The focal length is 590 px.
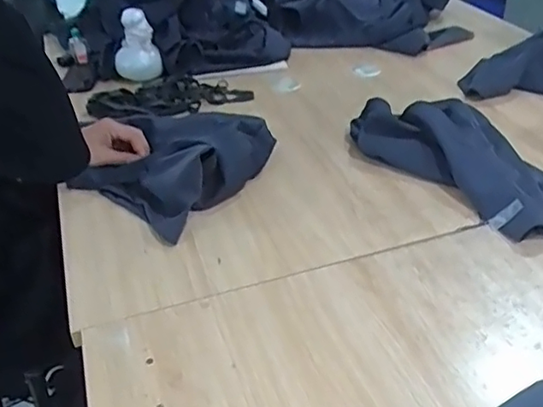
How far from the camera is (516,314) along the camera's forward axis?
709mm

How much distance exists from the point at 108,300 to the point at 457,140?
60.4 centimetres

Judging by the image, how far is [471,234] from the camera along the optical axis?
2.746 feet

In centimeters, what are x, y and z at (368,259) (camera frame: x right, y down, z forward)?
(13.3, 7.7, 80.5)

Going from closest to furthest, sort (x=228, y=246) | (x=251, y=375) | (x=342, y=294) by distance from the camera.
(x=251, y=375), (x=342, y=294), (x=228, y=246)

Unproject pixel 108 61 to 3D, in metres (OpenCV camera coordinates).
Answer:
(-0.375, -0.325, 1.361)

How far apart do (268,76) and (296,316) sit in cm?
71.1

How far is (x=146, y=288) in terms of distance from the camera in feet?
2.542

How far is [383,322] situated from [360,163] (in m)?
0.358

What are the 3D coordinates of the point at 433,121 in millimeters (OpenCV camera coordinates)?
(279, -141, 1008)

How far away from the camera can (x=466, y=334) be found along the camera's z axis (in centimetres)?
68.4

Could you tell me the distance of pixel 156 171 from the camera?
91.9 centimetres

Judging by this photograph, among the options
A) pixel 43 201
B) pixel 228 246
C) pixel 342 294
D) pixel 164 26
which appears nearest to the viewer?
pixel 342 294

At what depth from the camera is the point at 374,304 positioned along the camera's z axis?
729 millimetres

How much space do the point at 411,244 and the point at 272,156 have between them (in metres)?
0.290

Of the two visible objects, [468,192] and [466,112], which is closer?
[468,192]

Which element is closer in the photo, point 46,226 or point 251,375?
point 251,375

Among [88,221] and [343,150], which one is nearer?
[88,221]

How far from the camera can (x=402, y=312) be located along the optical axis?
713 millimetres

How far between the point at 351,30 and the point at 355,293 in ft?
2.903

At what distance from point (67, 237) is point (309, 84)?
61.5 cm

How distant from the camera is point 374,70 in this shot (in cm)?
131.5

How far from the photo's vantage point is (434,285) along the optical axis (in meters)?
0.752
